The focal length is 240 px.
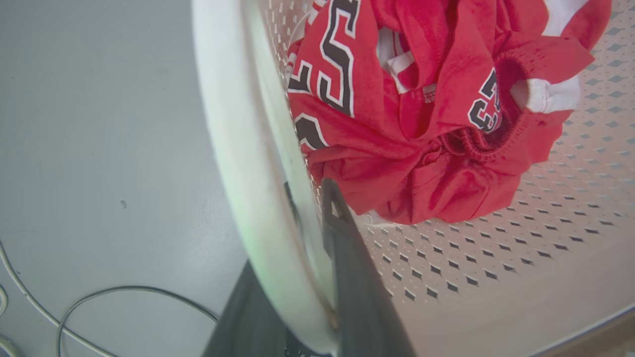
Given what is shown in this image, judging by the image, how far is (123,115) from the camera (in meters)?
0.389

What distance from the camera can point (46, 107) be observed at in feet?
1.249

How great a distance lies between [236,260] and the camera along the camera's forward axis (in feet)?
1.345

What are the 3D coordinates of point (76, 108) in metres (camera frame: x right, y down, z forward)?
(-0.395, -0.102, 0.384)

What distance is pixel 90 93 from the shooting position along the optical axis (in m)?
0.385

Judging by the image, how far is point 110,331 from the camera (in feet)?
1.348

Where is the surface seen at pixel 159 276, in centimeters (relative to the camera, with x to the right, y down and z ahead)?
(-26.8, 18.2, 40.7)

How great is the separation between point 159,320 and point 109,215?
0.201m

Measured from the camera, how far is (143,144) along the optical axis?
1.276 ft

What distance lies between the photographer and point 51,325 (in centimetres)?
40.3

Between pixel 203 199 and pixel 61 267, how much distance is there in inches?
11.02

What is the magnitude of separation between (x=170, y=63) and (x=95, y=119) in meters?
0.156

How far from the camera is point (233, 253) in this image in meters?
0.409

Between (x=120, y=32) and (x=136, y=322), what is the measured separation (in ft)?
1.617

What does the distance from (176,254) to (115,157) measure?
0.614 feet

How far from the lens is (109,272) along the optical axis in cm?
40.0

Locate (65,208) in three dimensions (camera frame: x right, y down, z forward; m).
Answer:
(-0.418, 0.064, 0.386)

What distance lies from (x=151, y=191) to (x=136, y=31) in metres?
0.260
